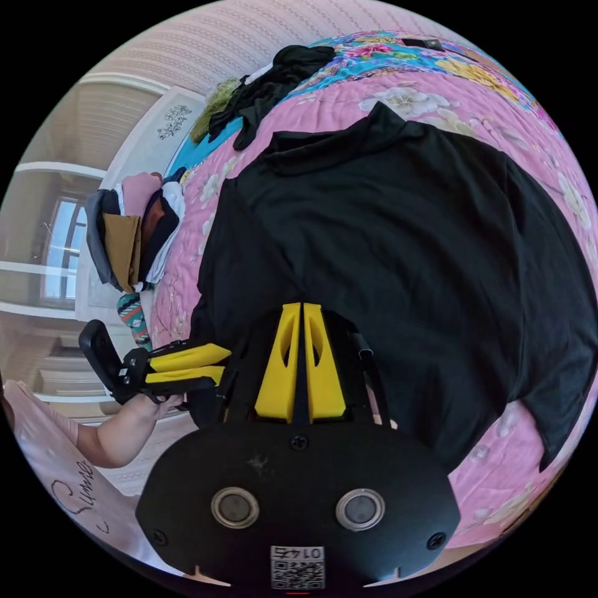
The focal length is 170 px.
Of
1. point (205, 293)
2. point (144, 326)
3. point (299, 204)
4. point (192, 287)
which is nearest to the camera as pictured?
point (299, 204)

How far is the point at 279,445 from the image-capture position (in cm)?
4.3

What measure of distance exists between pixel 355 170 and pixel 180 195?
0.639 meters

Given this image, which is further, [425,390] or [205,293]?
[205,293]

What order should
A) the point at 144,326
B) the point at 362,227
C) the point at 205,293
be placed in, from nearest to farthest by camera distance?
the point at 362,227 → the point at 205,293 → the point at 144,326

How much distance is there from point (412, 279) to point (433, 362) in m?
0.070

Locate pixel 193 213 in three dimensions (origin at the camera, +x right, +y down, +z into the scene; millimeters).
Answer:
(-292, -252, 386)

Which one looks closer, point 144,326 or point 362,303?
point 362,303

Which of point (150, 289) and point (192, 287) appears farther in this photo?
point (150, 289)

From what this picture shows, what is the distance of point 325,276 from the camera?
0.562 feet

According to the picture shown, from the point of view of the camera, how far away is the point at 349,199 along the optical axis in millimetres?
156

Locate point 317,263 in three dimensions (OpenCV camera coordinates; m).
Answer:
(0.018, -0.044, 0.177)

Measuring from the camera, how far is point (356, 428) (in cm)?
4.7

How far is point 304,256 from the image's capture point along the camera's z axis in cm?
18.7

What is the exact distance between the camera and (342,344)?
86mm

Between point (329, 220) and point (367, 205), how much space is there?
0.140ft

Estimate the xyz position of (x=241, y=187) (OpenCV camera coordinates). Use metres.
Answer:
(-0.101, -0.204, 0.250)

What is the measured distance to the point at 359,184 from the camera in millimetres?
149

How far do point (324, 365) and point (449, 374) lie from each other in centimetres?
11.2

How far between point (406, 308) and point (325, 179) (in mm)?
165

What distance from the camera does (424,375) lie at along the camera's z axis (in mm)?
113

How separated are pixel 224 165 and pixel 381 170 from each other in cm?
38.5

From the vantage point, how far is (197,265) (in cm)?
34.0
